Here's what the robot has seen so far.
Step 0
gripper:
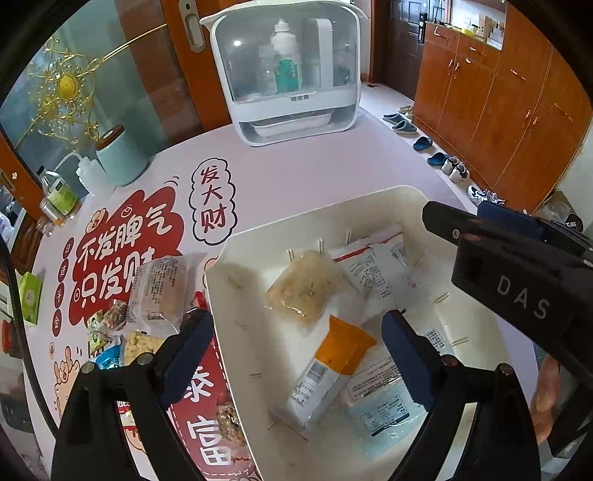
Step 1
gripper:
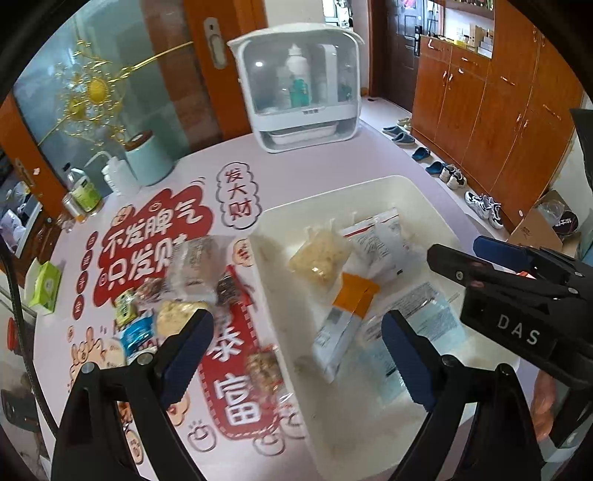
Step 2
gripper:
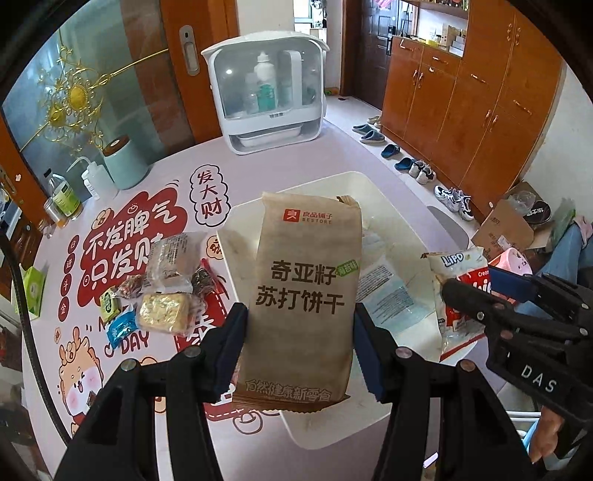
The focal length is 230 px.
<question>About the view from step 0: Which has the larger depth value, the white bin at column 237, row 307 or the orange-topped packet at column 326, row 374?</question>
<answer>the white bin</answer>
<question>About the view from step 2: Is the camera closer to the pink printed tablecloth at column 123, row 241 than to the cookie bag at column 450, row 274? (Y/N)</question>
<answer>N</answer>
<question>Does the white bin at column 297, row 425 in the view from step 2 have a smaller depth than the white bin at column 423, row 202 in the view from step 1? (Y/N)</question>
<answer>Y</answer>
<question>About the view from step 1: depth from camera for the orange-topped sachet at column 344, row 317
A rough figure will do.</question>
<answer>24 cm</answer>
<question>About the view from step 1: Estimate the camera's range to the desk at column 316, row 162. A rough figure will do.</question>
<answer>47 cm</answer>
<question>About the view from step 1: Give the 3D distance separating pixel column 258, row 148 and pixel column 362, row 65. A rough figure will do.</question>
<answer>281 cm</answer>
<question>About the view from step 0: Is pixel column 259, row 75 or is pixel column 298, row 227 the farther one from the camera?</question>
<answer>pixel column 259, row 75</answer>
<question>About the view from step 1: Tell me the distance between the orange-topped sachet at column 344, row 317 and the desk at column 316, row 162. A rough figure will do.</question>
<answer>35 cm</answer>
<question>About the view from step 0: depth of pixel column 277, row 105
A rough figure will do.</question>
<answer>33 cm</answer>
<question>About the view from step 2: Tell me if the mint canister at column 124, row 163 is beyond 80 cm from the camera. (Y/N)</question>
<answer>N</answer>
